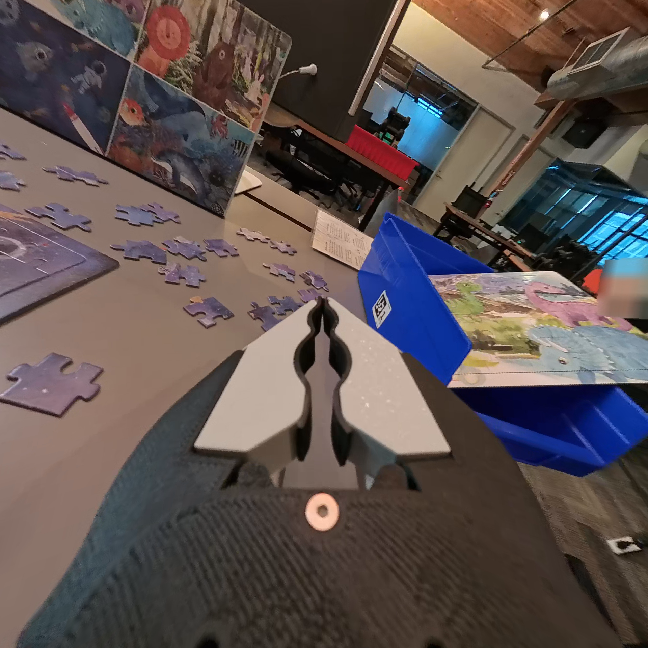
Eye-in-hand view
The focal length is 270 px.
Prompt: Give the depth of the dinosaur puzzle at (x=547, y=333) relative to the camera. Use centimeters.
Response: around 30.9 centimeters

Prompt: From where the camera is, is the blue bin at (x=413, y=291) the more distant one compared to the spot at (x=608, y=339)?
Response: no

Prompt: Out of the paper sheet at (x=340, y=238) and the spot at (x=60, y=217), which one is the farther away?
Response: the paper sheet at (x=340, y=238)

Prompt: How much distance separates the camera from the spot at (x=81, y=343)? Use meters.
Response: around 0.167 meters

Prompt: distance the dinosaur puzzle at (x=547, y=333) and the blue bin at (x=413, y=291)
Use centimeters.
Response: around 18.3 centimeters

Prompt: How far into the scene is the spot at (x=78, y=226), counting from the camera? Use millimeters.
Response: around 236 millimeters

